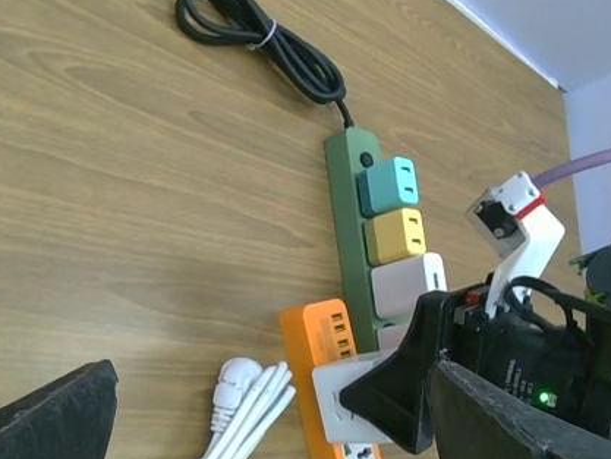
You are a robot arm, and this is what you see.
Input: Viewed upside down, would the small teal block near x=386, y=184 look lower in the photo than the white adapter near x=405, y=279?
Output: yes
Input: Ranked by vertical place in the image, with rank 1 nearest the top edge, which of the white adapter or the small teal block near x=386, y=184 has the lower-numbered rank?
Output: the small teal block
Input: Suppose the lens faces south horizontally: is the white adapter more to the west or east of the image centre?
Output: west
